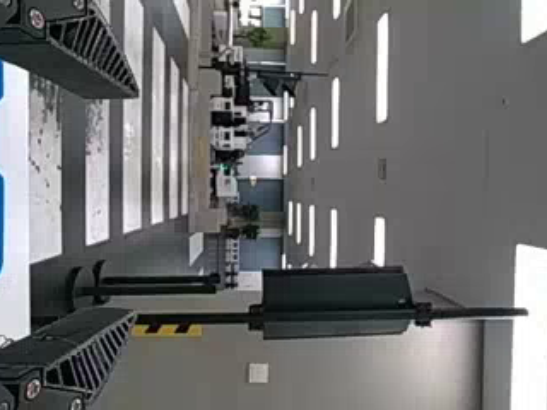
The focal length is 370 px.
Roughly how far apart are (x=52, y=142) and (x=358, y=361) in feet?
7.612

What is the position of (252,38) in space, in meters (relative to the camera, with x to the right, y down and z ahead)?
(-0.625, -4.902, 10.803)

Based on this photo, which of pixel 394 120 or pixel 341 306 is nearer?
pixel 341 306

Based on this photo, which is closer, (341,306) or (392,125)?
(341,306)

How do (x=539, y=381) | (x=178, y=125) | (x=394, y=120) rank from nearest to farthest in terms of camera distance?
1. (x=539, y=381)
2. (x=394, y=120)
3. (x=178, y=125)

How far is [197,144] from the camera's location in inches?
284.21

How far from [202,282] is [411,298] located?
1426 millimetres

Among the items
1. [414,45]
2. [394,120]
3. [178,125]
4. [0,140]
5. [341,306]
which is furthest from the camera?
[178,125]

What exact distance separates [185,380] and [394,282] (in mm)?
1509

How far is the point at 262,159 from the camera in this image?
12.053 m

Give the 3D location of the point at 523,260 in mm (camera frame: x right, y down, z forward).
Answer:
(1464, 325, 2150)

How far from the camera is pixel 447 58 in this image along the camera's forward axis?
305.5 centimetres

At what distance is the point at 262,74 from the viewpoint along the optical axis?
6.984 m

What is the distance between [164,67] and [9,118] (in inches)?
180.71

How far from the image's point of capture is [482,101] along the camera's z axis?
2.571 m

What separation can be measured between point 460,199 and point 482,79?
2.867ft

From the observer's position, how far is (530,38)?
6.934ft

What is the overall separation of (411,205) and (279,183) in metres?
8.490

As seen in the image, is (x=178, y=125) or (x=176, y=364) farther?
(x=178, y=125)

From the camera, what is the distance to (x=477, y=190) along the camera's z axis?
261.5cm

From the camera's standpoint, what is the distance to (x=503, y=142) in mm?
2348

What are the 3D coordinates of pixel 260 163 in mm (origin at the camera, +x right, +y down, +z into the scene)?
(-415, -1364, 12047)

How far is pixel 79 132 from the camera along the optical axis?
2.382 metres
